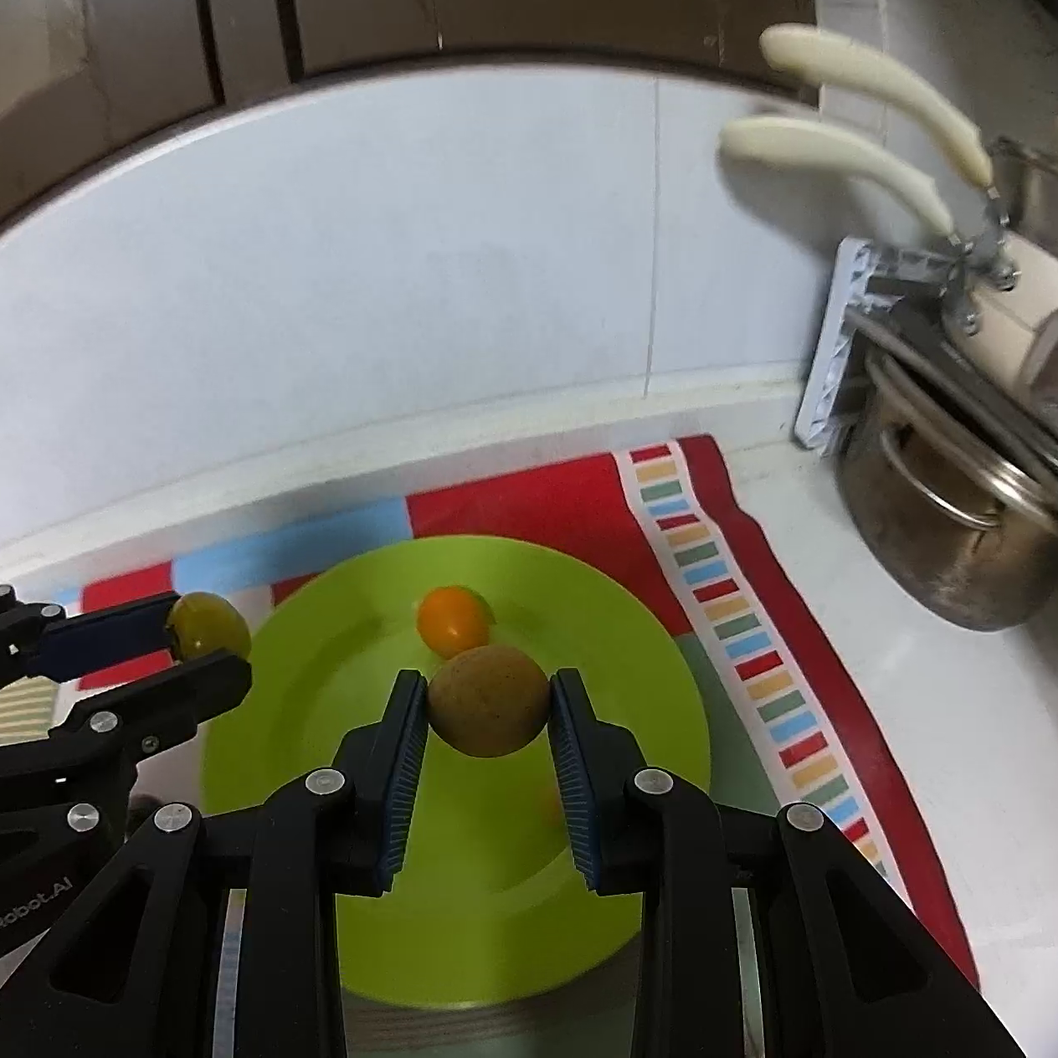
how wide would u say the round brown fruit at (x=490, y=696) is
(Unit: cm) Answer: 2.7 centimeters
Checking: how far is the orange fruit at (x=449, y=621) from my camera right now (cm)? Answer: 22.7 centimeters
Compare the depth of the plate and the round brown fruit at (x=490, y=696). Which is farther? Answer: the plate
